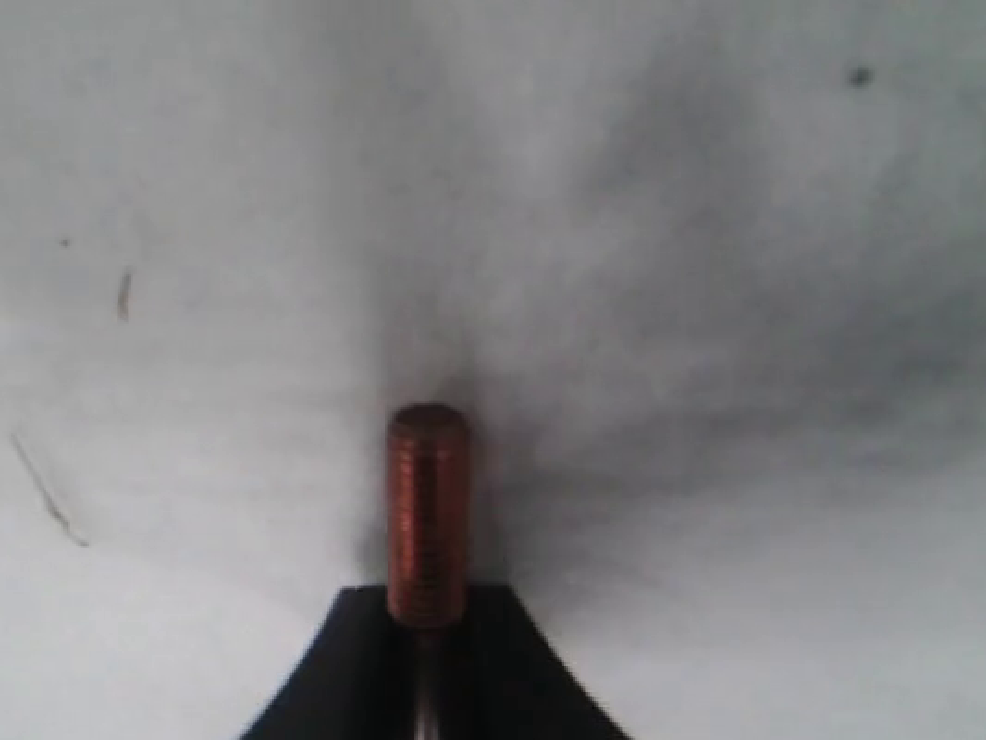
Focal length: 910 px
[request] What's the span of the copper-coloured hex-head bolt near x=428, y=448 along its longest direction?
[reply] Roughly 0.026 metres.
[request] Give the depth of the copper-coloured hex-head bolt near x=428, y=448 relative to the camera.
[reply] About 0.098 metres.
